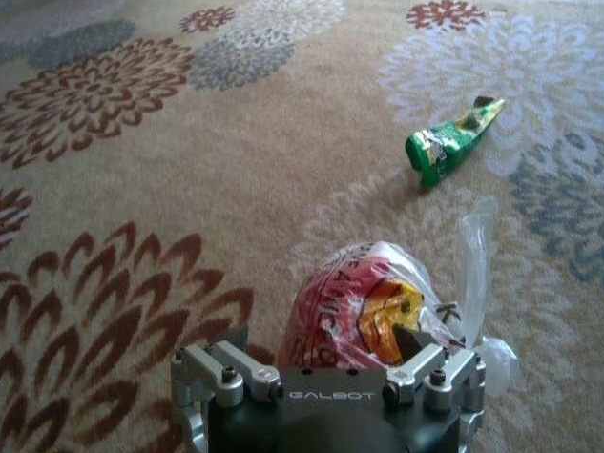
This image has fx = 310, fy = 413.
**Question:** Please report the distance between the lens and the red-white packet seen at column 355, row 317. Give it in m. Number only.
**Answer:** 0.233

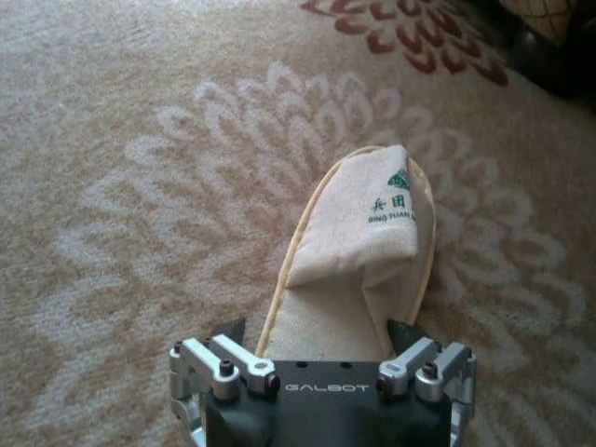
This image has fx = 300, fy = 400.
**Question:** Please report the distance between the lens and the beige slipper seen at column 358, row 265. Give it in m. Number only.
**Answer:** 0.199

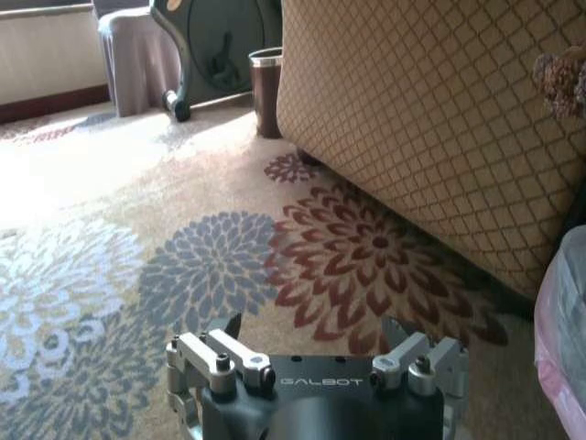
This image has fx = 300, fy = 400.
**Question:** Please report the distance between the lens and the dark-brown cylindrical bin seen at column 265, row 92. Give it in m. Number only.
**Answer:** 1.229

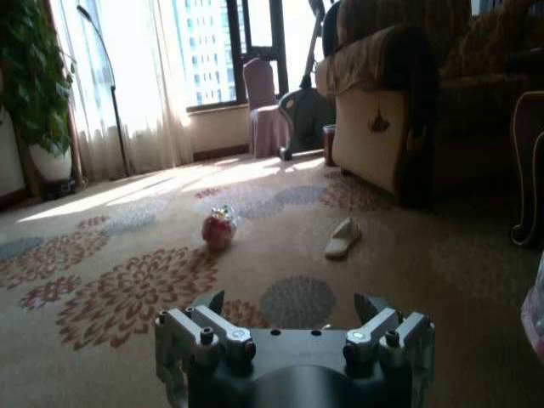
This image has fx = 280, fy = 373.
**Question:** Please report the distance between the lens and point column 2, row 202. Give it in m. Number only.
**Answer:** 2.606

